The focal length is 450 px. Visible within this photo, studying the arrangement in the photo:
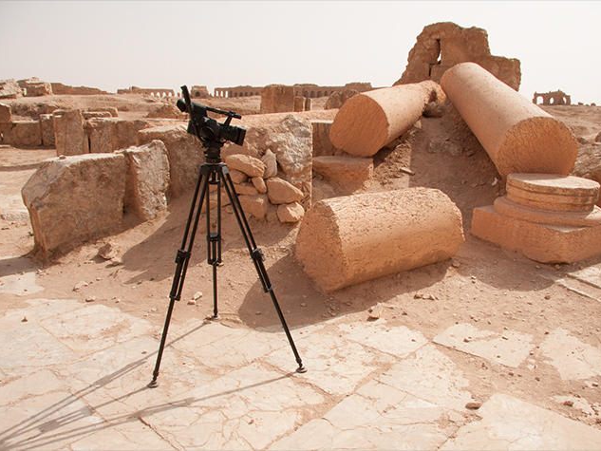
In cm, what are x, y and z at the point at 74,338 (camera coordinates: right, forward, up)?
(-170, 339, -85)

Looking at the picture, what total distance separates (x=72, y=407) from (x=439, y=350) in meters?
2.39

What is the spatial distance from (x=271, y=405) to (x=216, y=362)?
2.08 ft

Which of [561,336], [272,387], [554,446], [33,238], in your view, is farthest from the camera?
[33,238]

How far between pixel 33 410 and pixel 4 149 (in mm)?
12558

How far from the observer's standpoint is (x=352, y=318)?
3.71m

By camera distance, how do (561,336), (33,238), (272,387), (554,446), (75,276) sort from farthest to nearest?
(33,238) > (75,276) > (561,336) > (272,387) > (554,446)

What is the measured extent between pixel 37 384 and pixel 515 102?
6.12 meters

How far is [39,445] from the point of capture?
89.7 inches

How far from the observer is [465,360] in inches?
121

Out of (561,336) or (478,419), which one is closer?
(478,419)

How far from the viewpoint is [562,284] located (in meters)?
4.34

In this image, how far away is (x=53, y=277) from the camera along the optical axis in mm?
4514

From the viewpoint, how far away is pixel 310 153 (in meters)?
5.23

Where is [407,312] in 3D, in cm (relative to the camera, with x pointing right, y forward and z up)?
(92, 379, -75)

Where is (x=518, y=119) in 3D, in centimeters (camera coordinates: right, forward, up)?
(272, 549, 133)

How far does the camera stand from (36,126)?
44.5ft

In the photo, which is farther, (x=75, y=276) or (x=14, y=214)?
(x=14, y=214)

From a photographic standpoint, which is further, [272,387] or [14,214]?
[14,214]

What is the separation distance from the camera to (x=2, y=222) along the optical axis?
6.12 metres

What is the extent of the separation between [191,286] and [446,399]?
8.30 ft

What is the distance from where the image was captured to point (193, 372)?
2919 mm

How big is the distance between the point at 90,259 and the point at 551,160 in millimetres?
5573
